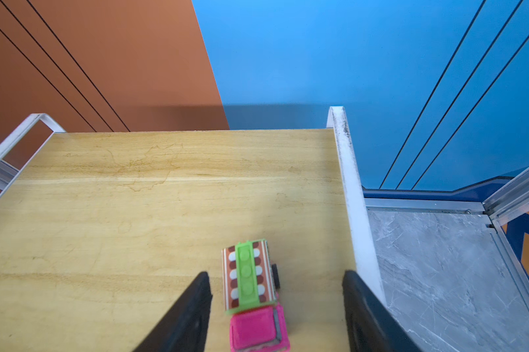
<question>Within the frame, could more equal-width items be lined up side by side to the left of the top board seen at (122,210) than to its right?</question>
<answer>No.</answer>
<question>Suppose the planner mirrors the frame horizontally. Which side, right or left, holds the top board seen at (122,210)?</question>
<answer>Right.</answer>
